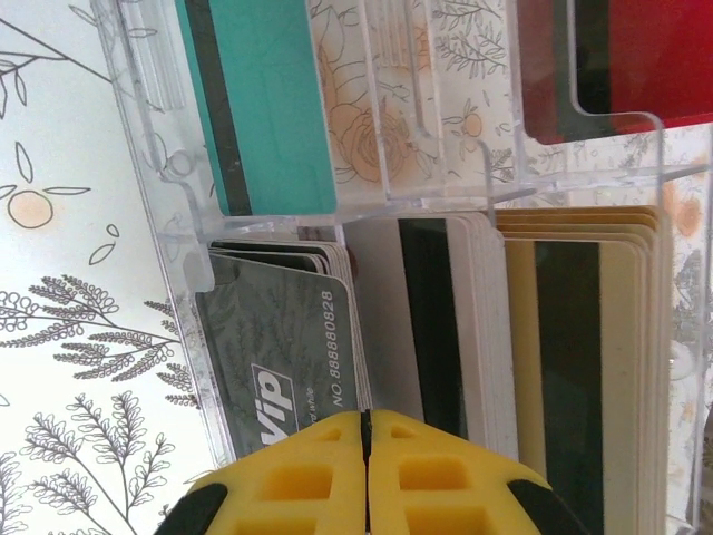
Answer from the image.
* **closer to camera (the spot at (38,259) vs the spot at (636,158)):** spot at (38,259)
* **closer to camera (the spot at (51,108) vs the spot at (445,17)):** spot at (51,108)
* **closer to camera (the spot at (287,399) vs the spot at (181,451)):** spot at (287,399)
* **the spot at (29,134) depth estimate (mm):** 106
